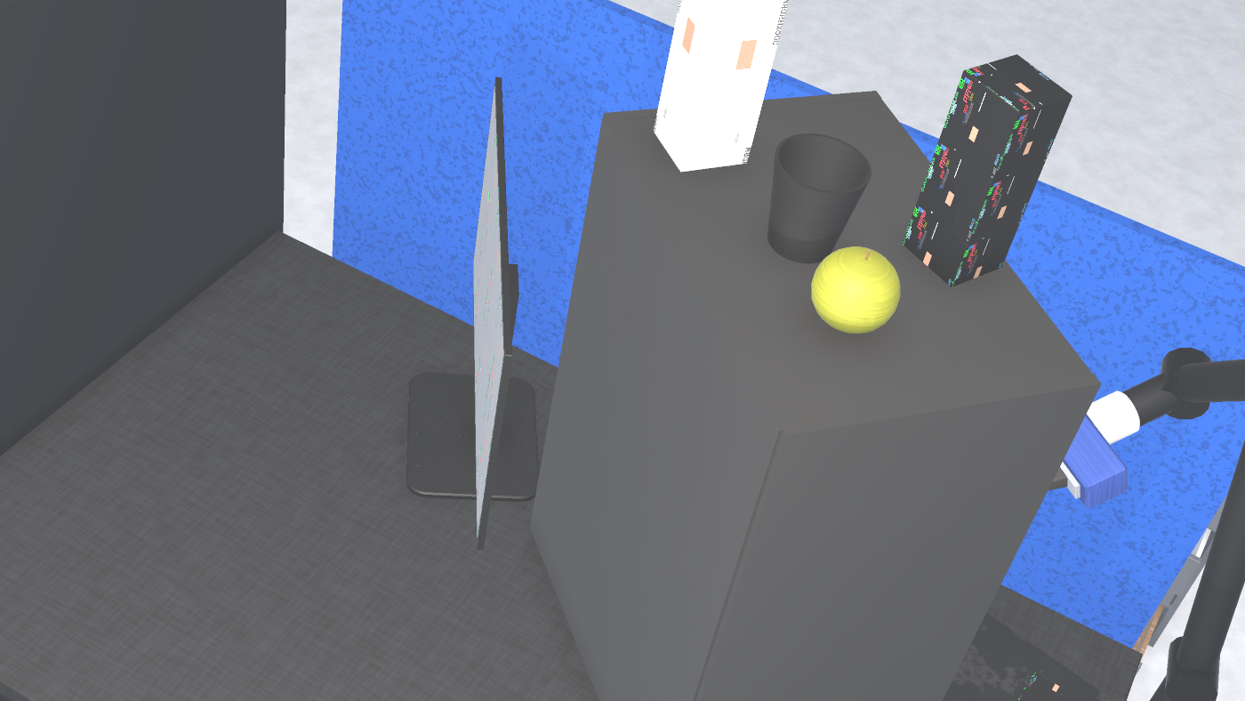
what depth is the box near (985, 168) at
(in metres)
approximately 1.39 m
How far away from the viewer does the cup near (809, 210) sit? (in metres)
approximately 1.41 m
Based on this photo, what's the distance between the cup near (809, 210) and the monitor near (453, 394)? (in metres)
approximately 0.85 m
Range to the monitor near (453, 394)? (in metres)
approximately 2.14 m
